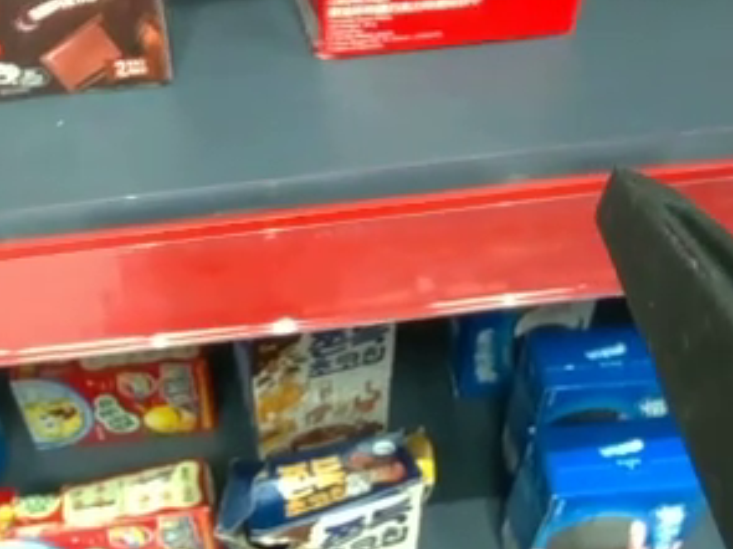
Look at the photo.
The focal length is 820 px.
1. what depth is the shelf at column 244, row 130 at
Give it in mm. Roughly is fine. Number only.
279
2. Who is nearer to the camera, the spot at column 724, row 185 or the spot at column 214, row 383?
spot at column 724, row 185
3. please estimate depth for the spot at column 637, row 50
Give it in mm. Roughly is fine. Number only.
322
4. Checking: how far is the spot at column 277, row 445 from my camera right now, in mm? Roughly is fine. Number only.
630
